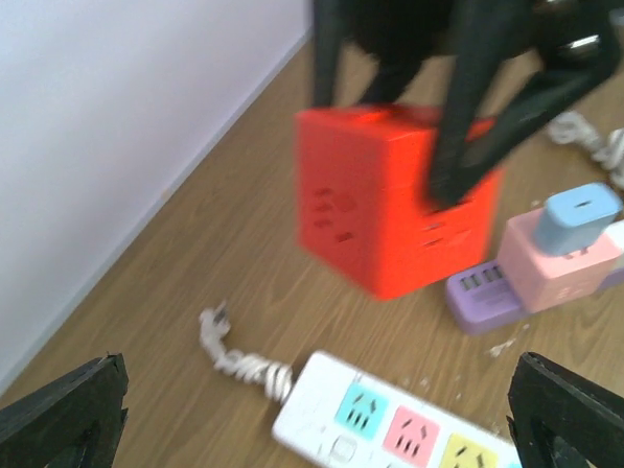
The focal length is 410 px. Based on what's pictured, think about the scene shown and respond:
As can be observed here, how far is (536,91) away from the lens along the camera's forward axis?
13.9 cm

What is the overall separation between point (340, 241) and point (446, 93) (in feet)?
0.213

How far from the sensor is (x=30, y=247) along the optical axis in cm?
44.0

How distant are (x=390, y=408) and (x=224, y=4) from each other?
0.548 meters

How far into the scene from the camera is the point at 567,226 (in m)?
0.270

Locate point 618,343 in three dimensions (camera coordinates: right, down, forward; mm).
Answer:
(257, 92, 341)

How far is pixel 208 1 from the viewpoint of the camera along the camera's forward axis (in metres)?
0.540

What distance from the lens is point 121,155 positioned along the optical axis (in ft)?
1.648

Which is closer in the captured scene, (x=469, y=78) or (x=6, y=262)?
(x=469, y=78)

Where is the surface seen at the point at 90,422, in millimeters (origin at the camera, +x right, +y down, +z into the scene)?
(-45, 38, 81)

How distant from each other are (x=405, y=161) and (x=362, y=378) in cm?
25.8

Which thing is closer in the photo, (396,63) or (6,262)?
(396,63)

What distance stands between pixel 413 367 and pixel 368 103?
0.847ft

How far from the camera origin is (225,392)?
39.1 centimetres

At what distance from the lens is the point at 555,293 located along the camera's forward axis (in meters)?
0.315

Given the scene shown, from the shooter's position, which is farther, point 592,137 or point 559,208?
point 592,137

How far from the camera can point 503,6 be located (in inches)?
4.31

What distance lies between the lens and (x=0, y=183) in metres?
0.396

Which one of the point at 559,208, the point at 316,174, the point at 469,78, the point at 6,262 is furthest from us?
the point at 6,262

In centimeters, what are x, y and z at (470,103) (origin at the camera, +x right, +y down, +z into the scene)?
(4.6, -3.8, 11.9)

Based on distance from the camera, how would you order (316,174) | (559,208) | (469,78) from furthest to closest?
(559,208) > (316,174) > (469,78)

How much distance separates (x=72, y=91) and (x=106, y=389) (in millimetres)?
438

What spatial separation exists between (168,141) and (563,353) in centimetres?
51.5
